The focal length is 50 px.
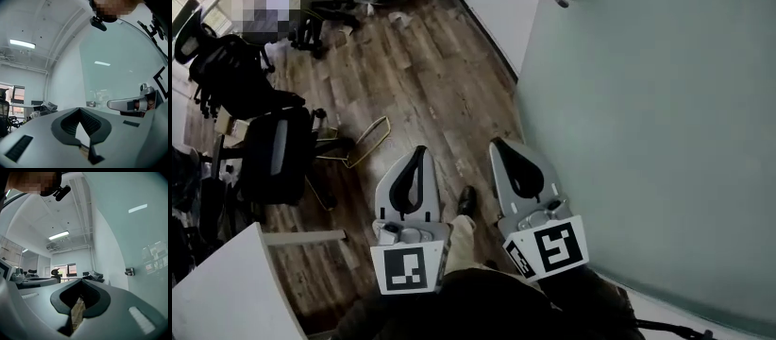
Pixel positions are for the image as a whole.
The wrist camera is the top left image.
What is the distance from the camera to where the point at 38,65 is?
8.310ft

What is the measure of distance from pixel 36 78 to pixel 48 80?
2.652ft

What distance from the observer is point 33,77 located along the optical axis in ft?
7.540

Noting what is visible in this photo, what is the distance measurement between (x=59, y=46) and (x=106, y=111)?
9.506 feet

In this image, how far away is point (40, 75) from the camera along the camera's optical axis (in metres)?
2.682

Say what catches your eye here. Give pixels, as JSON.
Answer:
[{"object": "glass door", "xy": [121, 72]}]

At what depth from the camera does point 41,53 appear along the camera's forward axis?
2.112 m

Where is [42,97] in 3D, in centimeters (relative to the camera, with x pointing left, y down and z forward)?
(261.2, 84.3, 243.2)

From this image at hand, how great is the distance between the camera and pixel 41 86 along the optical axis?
258.9cm

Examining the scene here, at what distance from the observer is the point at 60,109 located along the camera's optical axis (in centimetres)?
142.6

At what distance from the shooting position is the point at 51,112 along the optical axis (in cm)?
115.7

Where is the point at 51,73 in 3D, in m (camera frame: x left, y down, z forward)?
(2.511, -0.859, 3.269)

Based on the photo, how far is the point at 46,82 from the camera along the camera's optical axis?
2887 millimetres

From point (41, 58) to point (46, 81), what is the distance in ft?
5.578

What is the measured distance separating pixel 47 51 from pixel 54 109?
10.333 feet
